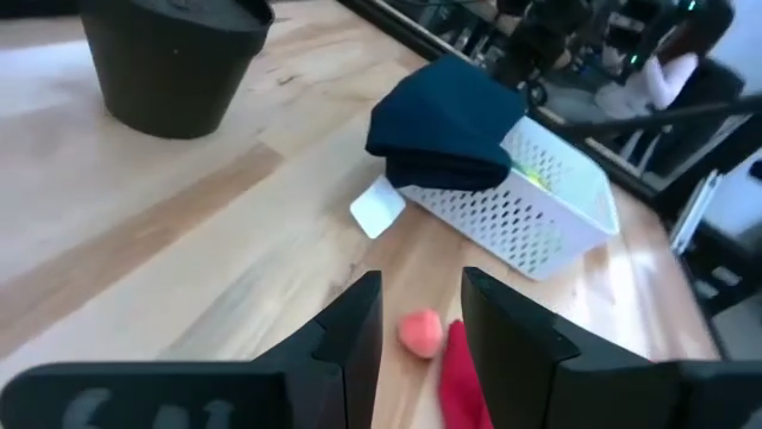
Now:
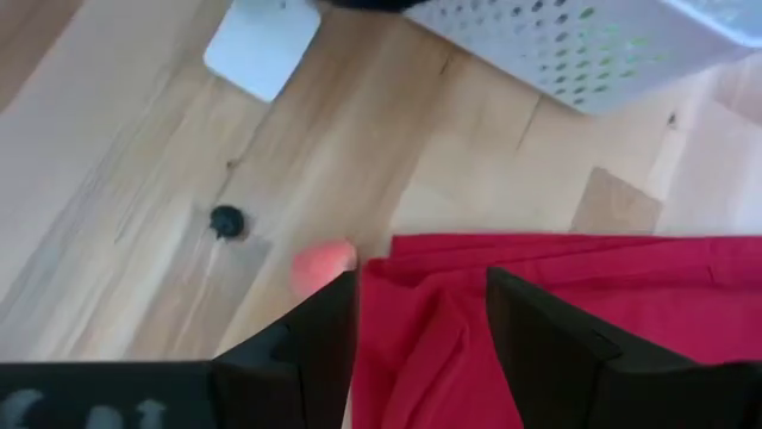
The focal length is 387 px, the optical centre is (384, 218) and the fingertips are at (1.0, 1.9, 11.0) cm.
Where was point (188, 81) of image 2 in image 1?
[329, 218]
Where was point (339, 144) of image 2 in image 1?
[412, 268]
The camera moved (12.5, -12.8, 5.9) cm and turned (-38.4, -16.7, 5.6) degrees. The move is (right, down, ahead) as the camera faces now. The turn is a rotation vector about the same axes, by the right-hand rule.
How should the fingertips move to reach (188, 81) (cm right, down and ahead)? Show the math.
Match in image 1: (329, 218)
Lens distortion: small
With the camera's turn undone = (329, 218) rotated by (38.4, 16.7, -5.6) degrees = (433, -89)
Parallax in x = 433 - 188 = 245 px
Pixels from centre = 433 - 384 = 49 px
Depth = (focal length * move right - pixels from centre * move ahead) / parallax = (387 * 12.5 - 49 * 5.9) / 245 = (4837.5 - 289.1) / 245 = 4548.4 / 245 = 18.6 cm
Right of the camera = (x - centre x) * depth / focal length = (188 - 384) * 18.6 / 387 = -9.4 cm
Down from the camera = (y - centre y) * depth / focal length = (81 - 218) * 18.6 / 387 = -6.6 cm
From the fingertips = (right, down, depth) - fingertips = (-9.4, -6.6, 18.6) - (1.0, 1.9, 11.0) = (-10.4, -8.5, 7.6) cm
Between the fingers? no
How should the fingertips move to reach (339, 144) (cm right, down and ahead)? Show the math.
Match in image 1: (412, 268)
Lens distortion: small
With the camera's turn undone = (412, 268) rotated by (38.4, 16.7, -5.6) degrees = (542, -35)
Parallax in x = 542 - 339 = 203 px
Pixels from centre = 542 - 384 = 158 px
Depth = (focal length * move right - pixels from centre * move ahead) / parallax = (387 * 12.5 - 158 * 5.9) / 203 = (4837.5 - 932.2) / 203 = 3905.3 / 203 = 19.2 cm
Right of the camera = (x - centre x) * depth / focal length = (339 - 384) * 19.2 / 387 = -2.2 cm
Down from the camera = (y - centre y) * depth / focal length = (144 - 218) * 19.2 / 387 = -3.7 cm
From the fingertips = (right, down, depth) - fingertips = (-2.2, -3.7, 19.2) - (1.0, 1.9, 11.0) = (-3.2, -5.6, 8.2) cm
Between the fingers? no
